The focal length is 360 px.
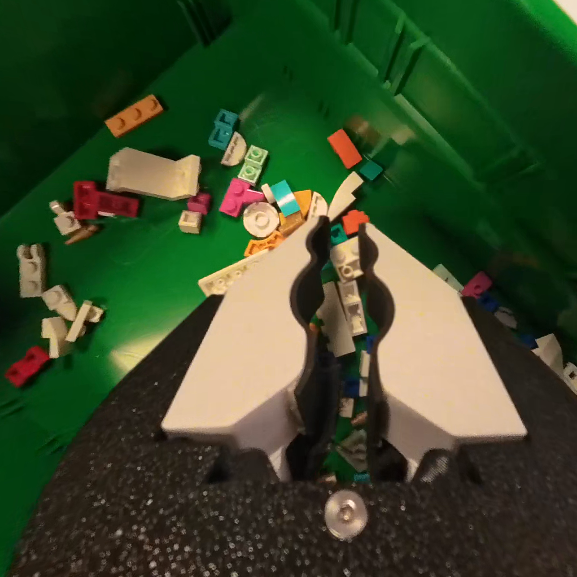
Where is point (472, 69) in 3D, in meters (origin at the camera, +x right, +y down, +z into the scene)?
(0.047, -0.056, 0.082)

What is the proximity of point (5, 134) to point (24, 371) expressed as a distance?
94 millimetres

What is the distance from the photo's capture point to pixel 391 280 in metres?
0.098

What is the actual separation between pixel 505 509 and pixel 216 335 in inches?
2.50

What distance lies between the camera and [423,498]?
0.051 m

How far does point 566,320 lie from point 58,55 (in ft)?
0.696

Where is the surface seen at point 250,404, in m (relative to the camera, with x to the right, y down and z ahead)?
(-0.006, 0.021, 0.071)

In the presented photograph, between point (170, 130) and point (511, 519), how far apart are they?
0.178 meters

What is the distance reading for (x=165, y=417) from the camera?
0.072 m

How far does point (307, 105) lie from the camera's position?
163mm

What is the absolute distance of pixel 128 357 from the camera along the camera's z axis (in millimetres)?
173

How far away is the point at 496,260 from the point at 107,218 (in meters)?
0.170

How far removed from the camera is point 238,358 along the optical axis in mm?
81

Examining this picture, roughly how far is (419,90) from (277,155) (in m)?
0.077

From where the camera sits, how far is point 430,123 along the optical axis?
11.0cm

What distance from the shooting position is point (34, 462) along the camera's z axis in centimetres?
16.4

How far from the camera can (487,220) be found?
0.124m

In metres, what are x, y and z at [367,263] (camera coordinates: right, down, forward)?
(0.027, -0.009, 0.118)
